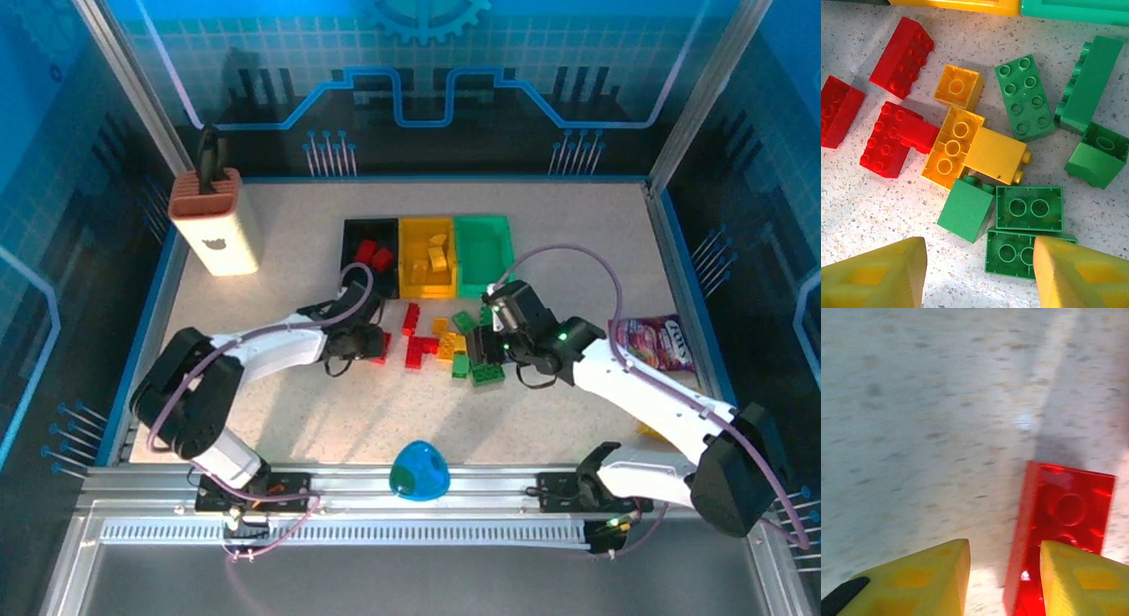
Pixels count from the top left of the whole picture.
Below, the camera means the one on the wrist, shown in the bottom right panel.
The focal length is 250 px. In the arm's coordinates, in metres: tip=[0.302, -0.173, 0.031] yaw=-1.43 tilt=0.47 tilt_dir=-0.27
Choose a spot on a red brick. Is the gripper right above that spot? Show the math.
Red brick: pixel (1062, 525)
Going straight down, the gripper lands at: (996, 535)
Gap right in the image ≈ 0.021 m
Gap up in the image ≈ 0.010 m
Image right, in the arm's axes = (cos(yaw), sin(yaw)) = (cos(-1.43), sin(-1.43)) = (0.140, -0.990)
Image up, in the arm's axes = (-sin(yaw), cos(yaw)) = (0.990, 0.140)
Move = gap right × image right + gap up × image up = 0.021 × (0.140, -0.990) + 0.010 × (0.990, 0.140) = (0.013, -0.019) m
Target = tip + move = (0.302, -0.173) + (0.013, -0.019) = (0.315, -0.192) m
Length of the move = √(0.013² + (-0.019)²) = 0.023 m
Lined up (within 0.02 m)? 0.023 ≥ 0.02, so no
